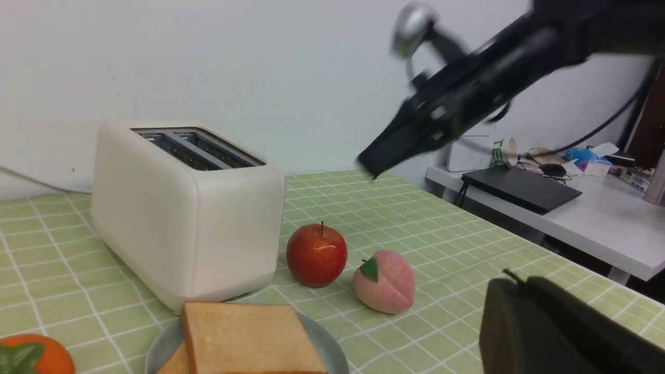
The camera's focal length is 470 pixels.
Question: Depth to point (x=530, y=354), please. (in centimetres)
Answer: 8.5

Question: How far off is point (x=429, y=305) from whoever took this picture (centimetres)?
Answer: 63.2

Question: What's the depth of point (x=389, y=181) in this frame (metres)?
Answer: 1.113

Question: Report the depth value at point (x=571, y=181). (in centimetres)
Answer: 155.6

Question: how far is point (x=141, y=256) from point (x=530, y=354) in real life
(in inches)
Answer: 19.5

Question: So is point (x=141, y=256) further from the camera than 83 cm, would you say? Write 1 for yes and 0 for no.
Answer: 0

